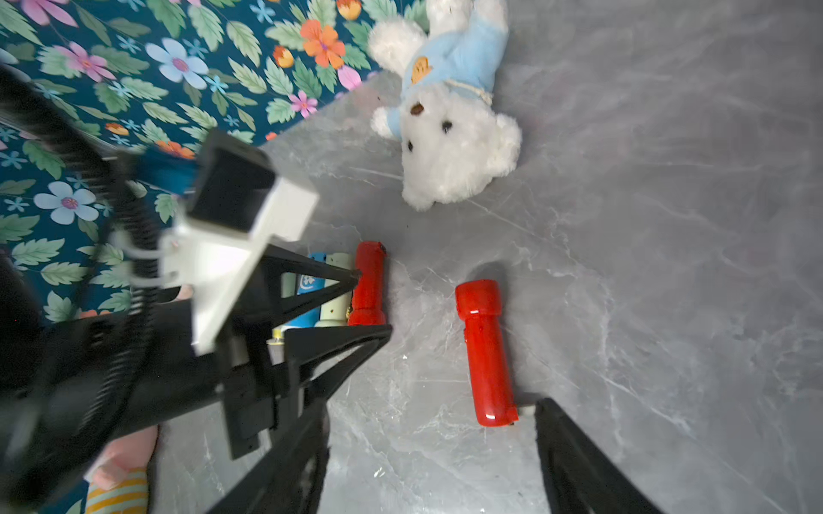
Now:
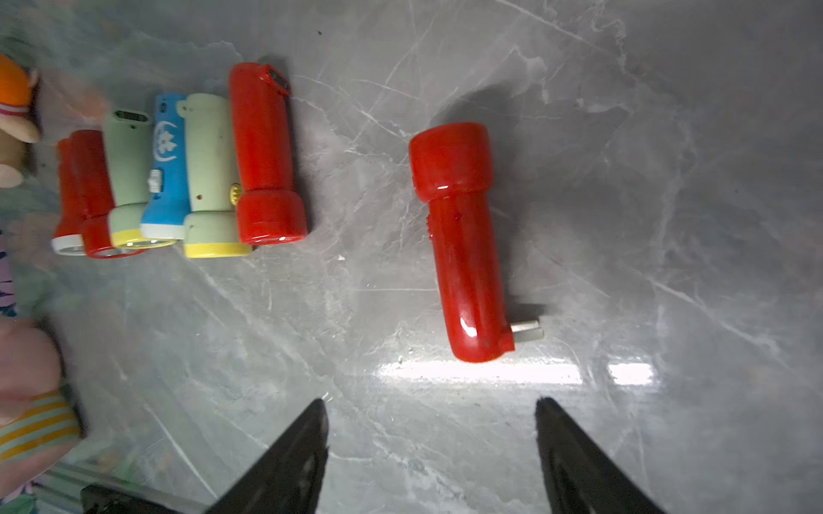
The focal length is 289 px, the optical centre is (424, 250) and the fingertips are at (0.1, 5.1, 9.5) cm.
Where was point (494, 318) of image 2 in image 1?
[504, 396]
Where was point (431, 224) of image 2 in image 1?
[467, 334]
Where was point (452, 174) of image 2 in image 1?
[479, 304]
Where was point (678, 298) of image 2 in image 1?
[621, 389]
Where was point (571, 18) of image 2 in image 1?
[540, 230]
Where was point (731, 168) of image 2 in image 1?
[634, 310]
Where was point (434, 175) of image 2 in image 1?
[469, 305]
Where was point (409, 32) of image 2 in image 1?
[456, 230]
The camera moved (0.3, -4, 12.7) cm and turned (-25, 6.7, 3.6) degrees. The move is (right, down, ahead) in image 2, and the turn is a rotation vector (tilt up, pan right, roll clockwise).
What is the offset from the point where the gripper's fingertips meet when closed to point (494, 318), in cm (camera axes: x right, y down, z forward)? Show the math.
Match in image 1: (504, 396)
Lens distortion: small, but non-square pixels can throw off triangulation
Depth by eye ≈ 15.5 cm
Right of the camera ≈ 3.7 cm
Down from the camera ≈ 3.4 cm
Offset = (right, down, depth) - fingertips = (3.7, 3.4, 15.5) - (0.1, 5.1, 9.5) = (3.6, -1.7, 6.0) cm
If I closed now, would that point be between the fingertips? no
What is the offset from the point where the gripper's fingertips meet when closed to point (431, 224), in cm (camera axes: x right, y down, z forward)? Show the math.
Match in image 1: (467, 334)
Lens distortion: small, but non-square pixels can throw off triangulation
Depth by eye ≈ 16.2 cm
Right of the camera = (x - centre x) × depth / focal length = (431 - 424) × 16.2 / 289 = 0.4 cm
Down from the camera = (y - centre y) × depth / focal length = (224 - 250) × 16.2 / 289 = -1.5 cm
Offset = (right, down, depth) - fingertips = (0.4, -1.5, 16.2) - (0.1, 5.1, 9.5) = (0.3, -6.6, 6.7) cm
If I closed now, would that point be between the fingertips? no
